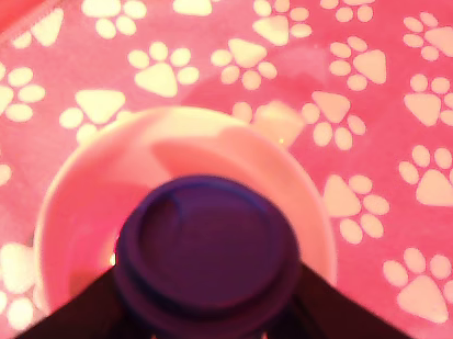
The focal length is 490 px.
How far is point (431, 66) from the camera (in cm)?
26.6
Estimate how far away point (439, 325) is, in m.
0.209
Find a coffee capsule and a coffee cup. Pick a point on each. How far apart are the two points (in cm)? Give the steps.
Coffee capsule: at (206, 252), depth: about 8.5 cm
Coffee cup: at (67, 202), depth: about 14.1 cm
Gap across the image: about 3.7 cm
Depth gap = 14.1 - 8.5 = 5.6 cm
Distance = sqrt(gap across the image^2 + depth gap^2) = sqrt(3.7^2 + 5.6^2) = 6.7 cm
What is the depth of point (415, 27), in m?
0.277
